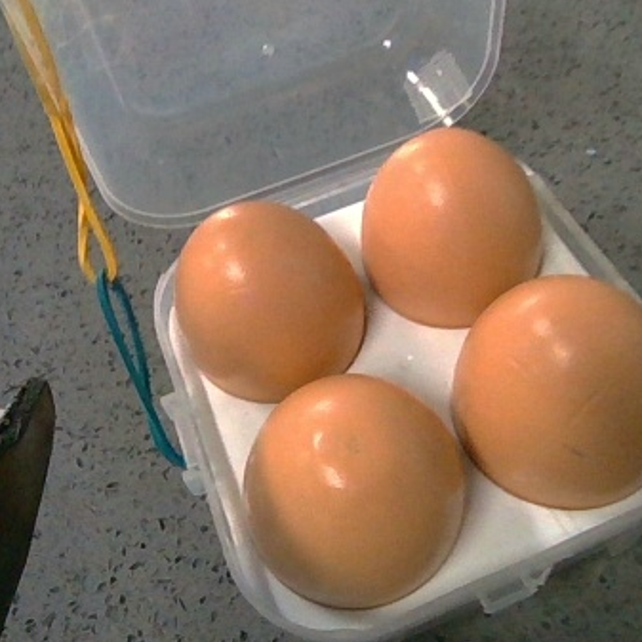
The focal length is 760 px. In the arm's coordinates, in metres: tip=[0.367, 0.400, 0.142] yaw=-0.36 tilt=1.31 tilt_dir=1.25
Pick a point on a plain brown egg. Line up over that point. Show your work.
Plain brown egg: at (353, 486)
Spot straight below the gripper: (365, 536)
Offset right in the image ≈ -0.002 m
Offset up in the image ≈ 0.007 m
Image right, in the arm's axes = (cos(yaw), sin(yaw)) = (cos(-0.36), sin(-0.36)) = (0.936, -0.352)
Image up, in the arm's axes = (-sin(yaw), cos(yaw)) = (0.352, 0.936)
Move = offset right × image right + offset up × image up = -0.002 × (0.936, -0.352) + 0.007 × (0.352, 0.936) = (0.001, 0.007) m
Target = tip + move = (0.367, 0.400) + (0.001, 0.007) = (0.368, 0.407) m
Distance to move = √(0.001² + 0.007²) = 0.007 m
Lined up to begin with (within 0.02 m)? 0.007 < 0.02, so yes
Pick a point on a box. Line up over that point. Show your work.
Box: at (572, 543)
Spot straight below the gripper: (365, 536)
Offset right in the image ≈ 0.038 m
Offset up in the image ≈ 0.005 m
Image right, in the arm's axes = (cos(yaw), sin(yaw)) = (cos(-0.36), sin(-0.36)) = (0.936, -0.352)
Image up, in the arm's axes = (-sin(yaw), cos(yaw)) = (0.352, 0.936)
Move = offset right × image right + offset up × image up = 0.038 × (0.936, -0.352) + 0.005 × (0.352, 0.936) = (0.037, -0.009) m
Target = tip + move = (0.367, 0.400) + (0.037, -0.009) = (0.404, 0.391) m
Distance to move = √(0.037² + (-0.009)²) = 0.038 m
Lined up to begin with (within 0.02 m)? 0.038 ≥ 0.02, so no
